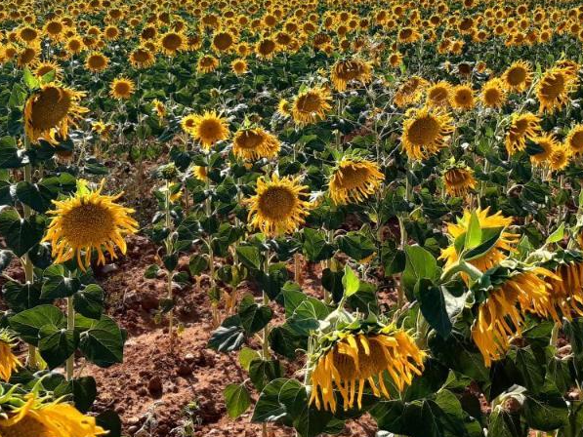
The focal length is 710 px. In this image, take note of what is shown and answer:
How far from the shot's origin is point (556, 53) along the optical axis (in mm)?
10667

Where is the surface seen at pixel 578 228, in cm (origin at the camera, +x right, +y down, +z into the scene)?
(96, 4, 230)

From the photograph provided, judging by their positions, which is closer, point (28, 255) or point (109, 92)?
point (28, 255)

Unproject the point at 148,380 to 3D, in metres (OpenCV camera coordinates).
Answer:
(-0.85, 0.97, 4.63)

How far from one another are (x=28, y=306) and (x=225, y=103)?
4.67m

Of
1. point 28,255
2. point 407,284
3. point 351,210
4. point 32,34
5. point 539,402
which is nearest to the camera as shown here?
point 407,284

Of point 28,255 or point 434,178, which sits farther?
point 434,178

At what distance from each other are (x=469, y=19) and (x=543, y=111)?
601 centimetres

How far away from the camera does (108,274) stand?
241 inches

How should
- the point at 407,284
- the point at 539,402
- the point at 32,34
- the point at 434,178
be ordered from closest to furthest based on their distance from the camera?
the point at 407,284, the point at 539,402, the point at 434,178, the point at 32,34

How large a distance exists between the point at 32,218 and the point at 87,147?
588 centimetres

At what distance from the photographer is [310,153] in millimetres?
5690

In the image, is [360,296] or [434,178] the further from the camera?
[434,178]

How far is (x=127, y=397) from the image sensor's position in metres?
4.53

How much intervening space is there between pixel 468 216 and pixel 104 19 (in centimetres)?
1554

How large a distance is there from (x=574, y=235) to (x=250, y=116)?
3.51 meters

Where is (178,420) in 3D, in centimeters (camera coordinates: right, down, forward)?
(-61, 111, 423)

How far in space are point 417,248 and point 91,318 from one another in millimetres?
1698

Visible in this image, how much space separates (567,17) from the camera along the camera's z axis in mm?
15039

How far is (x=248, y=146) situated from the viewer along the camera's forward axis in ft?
15.4

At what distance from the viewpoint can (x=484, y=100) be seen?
5.99 meters

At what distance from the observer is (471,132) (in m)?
5.88

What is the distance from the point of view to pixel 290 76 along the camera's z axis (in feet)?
29.0
